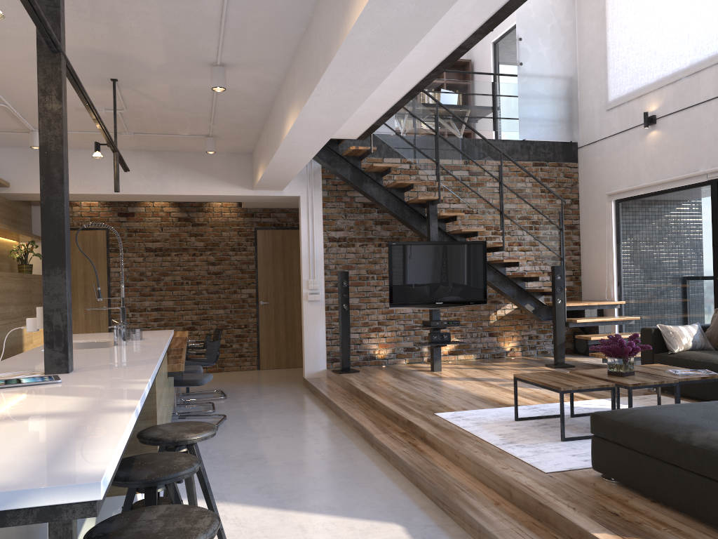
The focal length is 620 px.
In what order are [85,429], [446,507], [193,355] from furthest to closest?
[193,355]
[446,507]
[85,429]

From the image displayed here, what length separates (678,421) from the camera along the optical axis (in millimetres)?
2930

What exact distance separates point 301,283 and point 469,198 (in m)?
2.29

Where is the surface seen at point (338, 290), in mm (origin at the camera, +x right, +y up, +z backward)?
(-248, -134, -7468)

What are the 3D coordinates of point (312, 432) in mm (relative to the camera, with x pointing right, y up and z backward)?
(-398, -1311, -5310)

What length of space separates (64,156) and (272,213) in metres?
6.65

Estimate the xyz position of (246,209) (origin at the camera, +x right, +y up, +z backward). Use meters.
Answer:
(-1.68, 1.04, -9.27)

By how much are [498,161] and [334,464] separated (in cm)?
538

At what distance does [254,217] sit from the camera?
9302 mm

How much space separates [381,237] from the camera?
26.1 feet

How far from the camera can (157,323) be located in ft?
29.3

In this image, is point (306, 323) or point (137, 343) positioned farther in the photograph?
point (306, 323)

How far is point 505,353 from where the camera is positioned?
27.5 ft

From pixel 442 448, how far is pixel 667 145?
4930mm

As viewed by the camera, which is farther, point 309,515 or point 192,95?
point 192,95

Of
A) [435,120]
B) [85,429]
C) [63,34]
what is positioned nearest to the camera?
[85,429]

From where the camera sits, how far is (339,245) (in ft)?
25.7

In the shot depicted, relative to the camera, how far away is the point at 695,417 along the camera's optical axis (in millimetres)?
2969

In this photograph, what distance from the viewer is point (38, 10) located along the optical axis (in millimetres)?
2319

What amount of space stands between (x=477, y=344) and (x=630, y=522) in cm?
561

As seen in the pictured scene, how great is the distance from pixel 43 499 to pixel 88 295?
26.8ft

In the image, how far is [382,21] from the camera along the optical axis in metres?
2.75

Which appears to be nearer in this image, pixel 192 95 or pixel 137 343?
pixel 137 343
